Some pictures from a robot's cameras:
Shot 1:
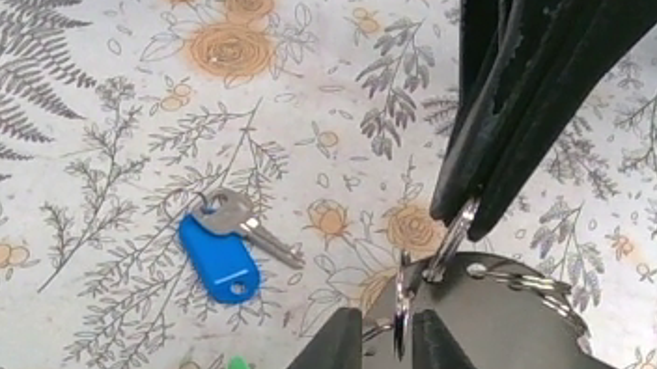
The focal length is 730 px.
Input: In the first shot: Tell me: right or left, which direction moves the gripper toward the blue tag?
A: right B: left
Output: B
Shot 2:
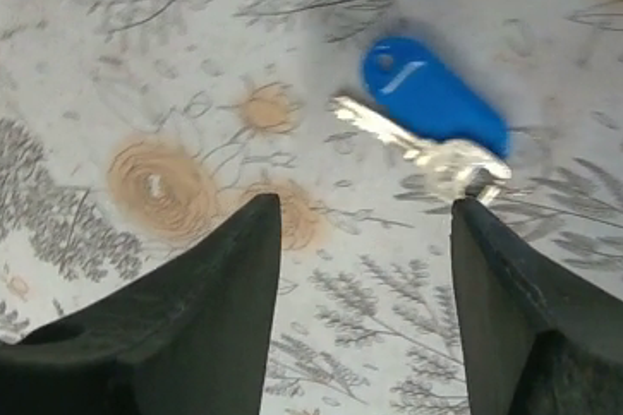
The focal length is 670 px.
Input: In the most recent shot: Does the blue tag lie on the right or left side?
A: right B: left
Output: A
